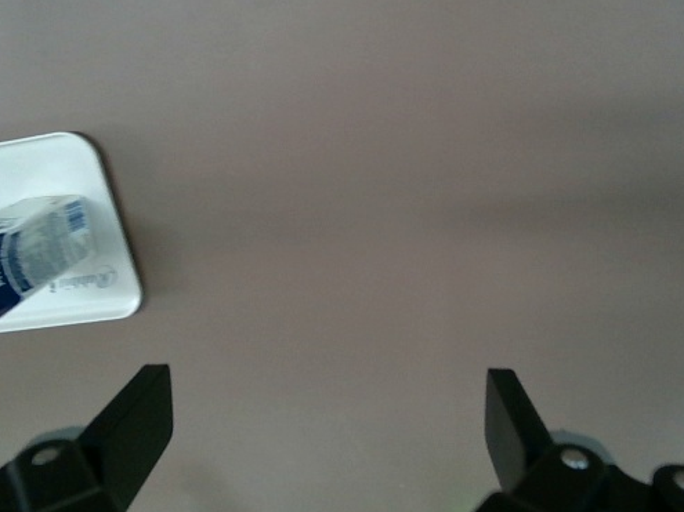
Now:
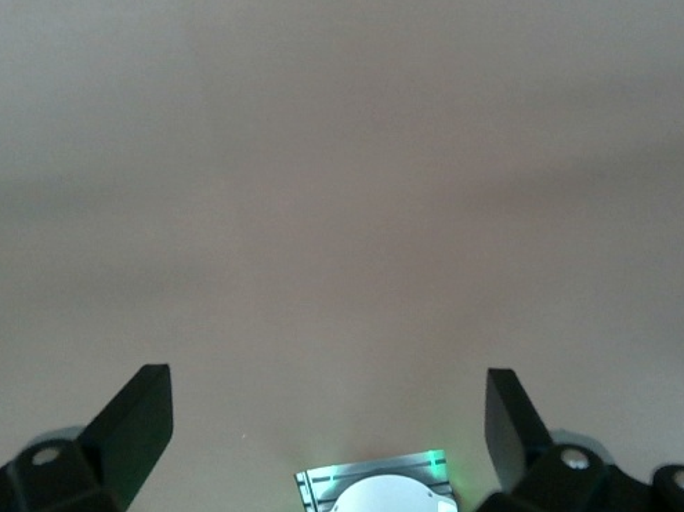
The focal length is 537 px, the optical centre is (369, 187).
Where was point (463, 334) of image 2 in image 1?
[656, 415]
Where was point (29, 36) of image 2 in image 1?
[284, 69]
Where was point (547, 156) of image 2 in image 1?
out of view
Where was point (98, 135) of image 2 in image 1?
[330, 172]
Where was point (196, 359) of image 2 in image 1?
[375, 401]
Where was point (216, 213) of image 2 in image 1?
[429, 261]
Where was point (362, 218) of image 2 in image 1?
[578, 286]
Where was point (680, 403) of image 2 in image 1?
out of view
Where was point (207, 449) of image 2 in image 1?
[365, 489]
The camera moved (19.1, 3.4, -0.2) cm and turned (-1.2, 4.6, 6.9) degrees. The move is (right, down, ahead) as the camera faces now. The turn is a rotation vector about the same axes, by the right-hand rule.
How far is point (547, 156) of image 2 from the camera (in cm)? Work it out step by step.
Same point in image 1: out of view, so can't triangulate
Depth ≈ 56.0 cm
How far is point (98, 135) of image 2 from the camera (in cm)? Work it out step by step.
Same point in image 1: (330, 172)
Lens distortion: small
With the camera's turn undone = (330, 172) rotated by (1.2, -4.6, -6.9) degrees = (284, 168)
Parallax in x = 284 − 98 = 186 px
Pixels from centre = 284 − 369 = -85 px
Depth = (focal length × move right − pixels from centre × move ahead) / parallax = (537 × 19.1 − (-85) × (-0.2)) / 186 = (10256.7 − 17) / 186 = 10239.7 / 186 = 55.1 cm
